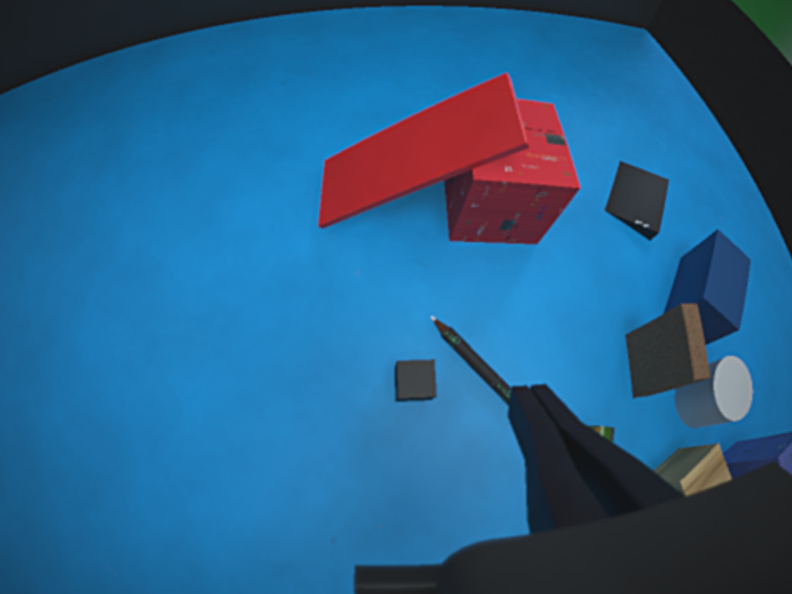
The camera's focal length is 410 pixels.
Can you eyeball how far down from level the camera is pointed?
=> 69°.
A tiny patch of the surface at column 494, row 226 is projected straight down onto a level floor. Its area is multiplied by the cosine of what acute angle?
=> 90°.
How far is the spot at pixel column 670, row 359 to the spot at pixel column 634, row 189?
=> 17.8 centimeters.
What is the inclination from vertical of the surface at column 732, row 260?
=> 90°.
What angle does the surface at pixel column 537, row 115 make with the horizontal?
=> 0°.
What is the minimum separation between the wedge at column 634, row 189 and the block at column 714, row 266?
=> 3.7 centimeters.
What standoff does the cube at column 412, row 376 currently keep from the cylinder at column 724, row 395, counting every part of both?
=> 19.9 centimeters.
